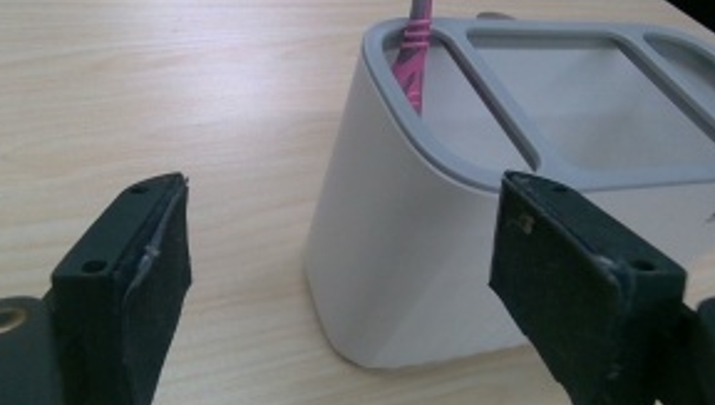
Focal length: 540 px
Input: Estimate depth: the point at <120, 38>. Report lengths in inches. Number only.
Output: 12.2
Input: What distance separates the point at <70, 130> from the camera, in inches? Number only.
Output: 10.0
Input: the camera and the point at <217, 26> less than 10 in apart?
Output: no
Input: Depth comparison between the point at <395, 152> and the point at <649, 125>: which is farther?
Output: point at <649, 125>
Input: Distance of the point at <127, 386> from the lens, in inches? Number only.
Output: 2.7
